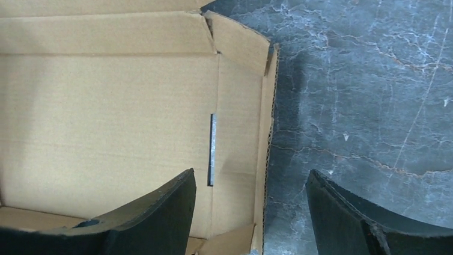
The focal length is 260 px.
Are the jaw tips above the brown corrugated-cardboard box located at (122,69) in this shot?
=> nope
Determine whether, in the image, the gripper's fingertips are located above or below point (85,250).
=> above
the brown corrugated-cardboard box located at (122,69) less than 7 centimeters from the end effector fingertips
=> nope
